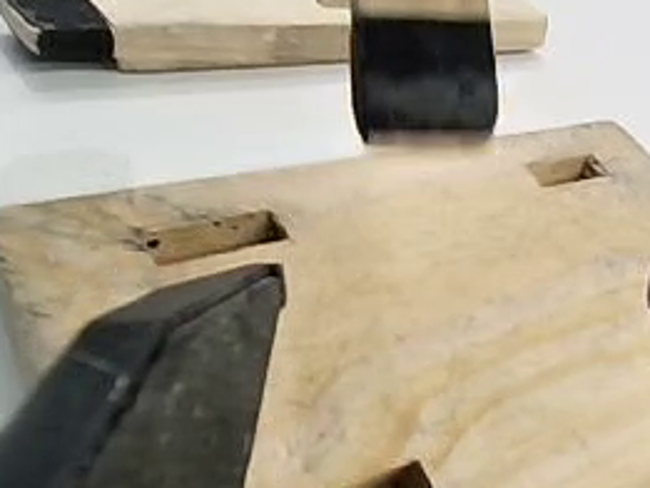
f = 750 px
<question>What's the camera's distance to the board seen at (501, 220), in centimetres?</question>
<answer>24.1 cm</answer>
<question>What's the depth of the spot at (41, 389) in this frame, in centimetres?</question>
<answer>7.3 cm</answer>
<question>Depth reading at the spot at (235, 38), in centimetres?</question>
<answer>29.8 cm</answer>
